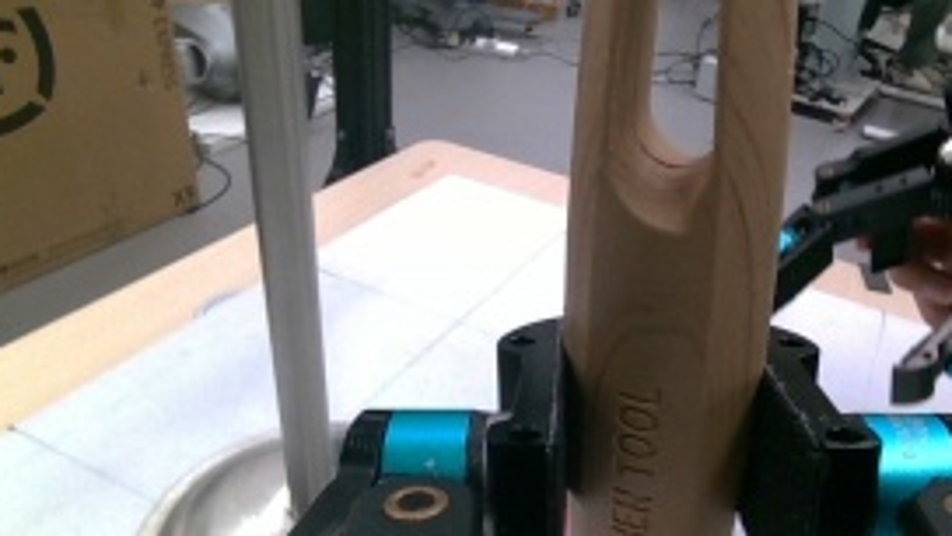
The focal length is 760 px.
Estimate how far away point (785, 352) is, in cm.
10.3
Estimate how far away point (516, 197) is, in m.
0.652
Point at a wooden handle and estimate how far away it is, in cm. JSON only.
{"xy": [673, 215], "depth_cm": 8.3}
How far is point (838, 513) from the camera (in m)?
0.078
